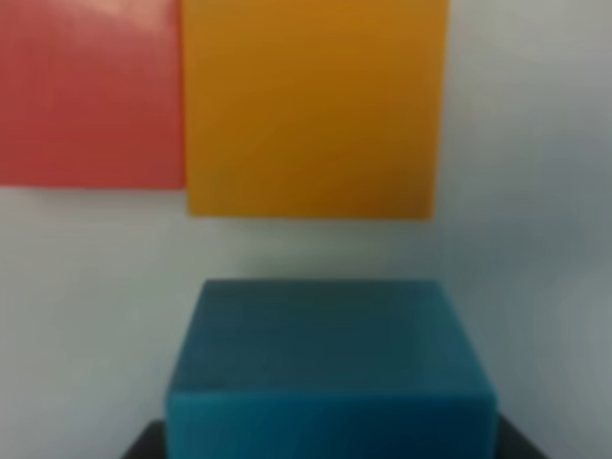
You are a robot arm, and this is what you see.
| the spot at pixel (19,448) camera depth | 6.9 in. |
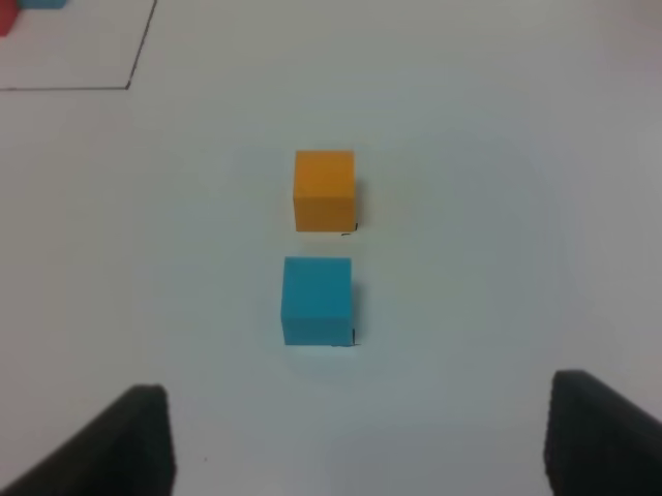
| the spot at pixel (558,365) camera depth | 15.2 in. |
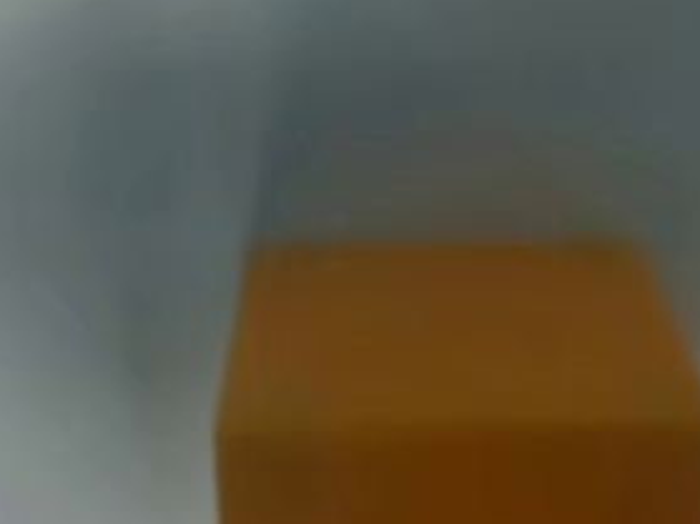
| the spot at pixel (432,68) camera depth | 6.2 in. |
